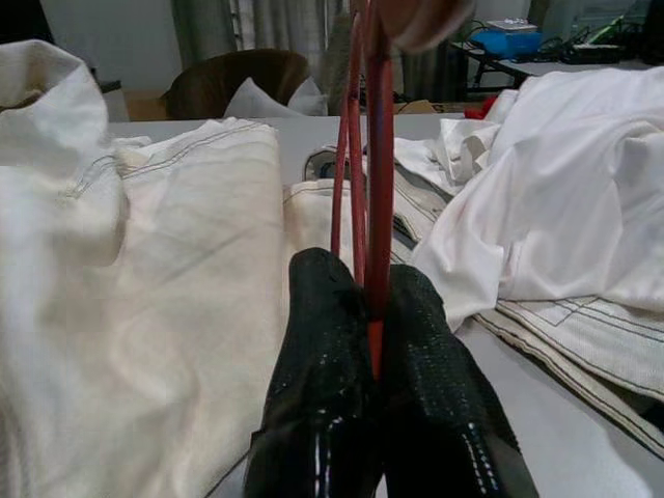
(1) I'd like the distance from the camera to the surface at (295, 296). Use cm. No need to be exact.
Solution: Roughly 8 centimetres.
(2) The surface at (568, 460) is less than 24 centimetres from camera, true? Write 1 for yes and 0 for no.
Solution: 1
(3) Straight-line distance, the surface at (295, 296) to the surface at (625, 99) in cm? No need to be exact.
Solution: roughly 33 centimetres
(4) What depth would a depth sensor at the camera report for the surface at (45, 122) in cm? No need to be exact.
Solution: The camera is 32 centimetres from the surface at (45, 122).
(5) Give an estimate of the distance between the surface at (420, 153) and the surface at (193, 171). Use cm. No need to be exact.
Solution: My estimate is 21 centimetres.
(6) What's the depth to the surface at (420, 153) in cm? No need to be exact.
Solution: I'd estimate 41 centimetres.
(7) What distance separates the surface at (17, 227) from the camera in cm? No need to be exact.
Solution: Maybe 23 centimetres.
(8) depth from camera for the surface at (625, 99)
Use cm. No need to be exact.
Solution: The camera is 30 centimetres from the surface at (625, 99).
